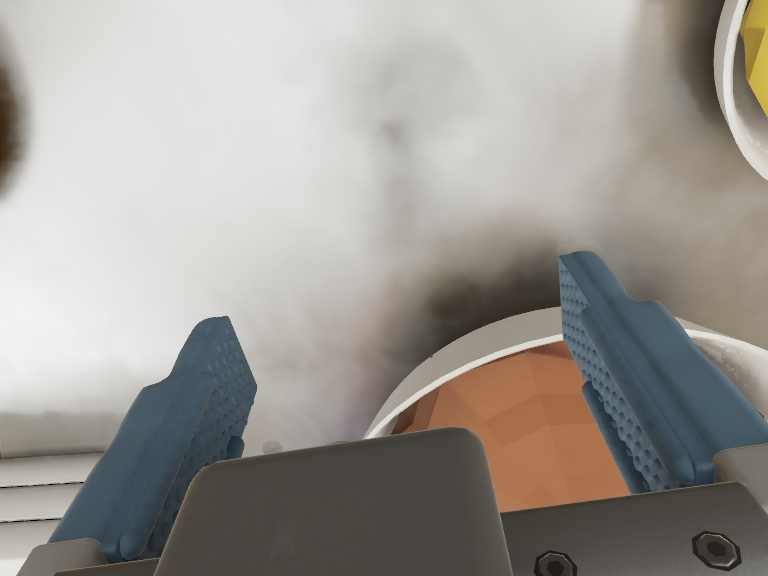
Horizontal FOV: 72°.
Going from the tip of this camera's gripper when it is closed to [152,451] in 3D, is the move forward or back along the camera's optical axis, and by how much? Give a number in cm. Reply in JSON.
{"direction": "back", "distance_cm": 4.8}

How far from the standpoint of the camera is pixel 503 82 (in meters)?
0.277

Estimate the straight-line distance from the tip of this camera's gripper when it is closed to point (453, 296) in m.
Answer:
0.188

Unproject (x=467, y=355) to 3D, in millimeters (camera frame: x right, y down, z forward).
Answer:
(42, 34, 267)

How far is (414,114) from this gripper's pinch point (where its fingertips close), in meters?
0.165

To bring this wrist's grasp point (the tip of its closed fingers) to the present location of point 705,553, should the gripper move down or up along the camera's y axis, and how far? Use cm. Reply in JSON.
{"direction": "down", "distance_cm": 1.8}

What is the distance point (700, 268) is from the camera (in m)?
0.331

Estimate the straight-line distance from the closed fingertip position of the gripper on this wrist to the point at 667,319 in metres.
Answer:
0.072

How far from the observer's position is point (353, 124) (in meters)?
0.288

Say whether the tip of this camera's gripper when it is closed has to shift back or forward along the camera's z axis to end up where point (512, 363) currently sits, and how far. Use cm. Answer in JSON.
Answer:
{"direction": "forward", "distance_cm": 13.9}

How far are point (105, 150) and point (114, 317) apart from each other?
0.112m

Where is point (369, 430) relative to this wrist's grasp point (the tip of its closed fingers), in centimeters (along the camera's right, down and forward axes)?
(-1.2, 6.6, 13.2)

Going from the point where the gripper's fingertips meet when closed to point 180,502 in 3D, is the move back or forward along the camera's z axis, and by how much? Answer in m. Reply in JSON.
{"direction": "back", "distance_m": 0.045}

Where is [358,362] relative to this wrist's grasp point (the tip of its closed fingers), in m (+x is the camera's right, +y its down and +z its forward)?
(-0.021, 0.040, 0.210)

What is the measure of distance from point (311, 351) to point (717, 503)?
31.2cm

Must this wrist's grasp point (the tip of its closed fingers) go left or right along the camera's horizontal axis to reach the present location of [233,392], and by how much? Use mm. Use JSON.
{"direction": "left", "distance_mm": 46}

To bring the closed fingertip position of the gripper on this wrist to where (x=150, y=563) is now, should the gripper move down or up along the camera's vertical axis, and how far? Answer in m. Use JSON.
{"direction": "down", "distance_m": 0.027}

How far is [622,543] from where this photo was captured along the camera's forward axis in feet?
0.205

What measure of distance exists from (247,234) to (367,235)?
72mm

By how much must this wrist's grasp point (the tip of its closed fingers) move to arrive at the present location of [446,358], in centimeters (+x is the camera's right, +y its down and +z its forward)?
(2.9, 2.6, 12.6)
